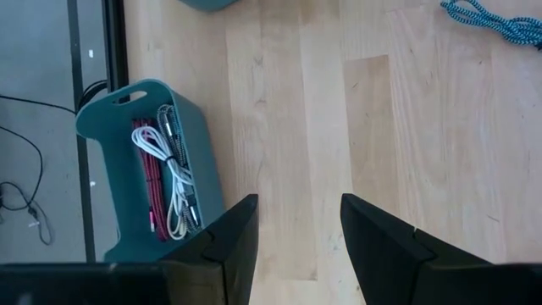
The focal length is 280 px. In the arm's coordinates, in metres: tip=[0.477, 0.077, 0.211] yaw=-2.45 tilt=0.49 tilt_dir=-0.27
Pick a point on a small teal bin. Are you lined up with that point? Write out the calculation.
Small teal bin: pixel (106, 115)
Spot straight below the gripper: (336, 180)
Error right in the picture ≈ -0.275 m
Error up in the picture ≈ 0.080 m
Picture right, in the arm's axes = (cos(yaw), sin(yaw)) = (cos(-2.45), sin(-2.45)) = (-0.770, -0.638)
Picture up, in the arm's axes = (-sin(yaw), cos(yaw)) = (0.638, -0.770)
Move = error right × picture right + error up × picture up = -0.275 × (-0.770, -0.638) + 0.080 × (0.638, -0.770) = (0.263, 0.114) m
Goal = tip + move = (0.477, 0.077) + (0.263, 0.114) = (0.740, 0.191) m
Length of the move = √(0.263² + 0.114²) = 0.287 m
Lined up (within 0.02 m)? 0.287 ≥ 0.02, so no
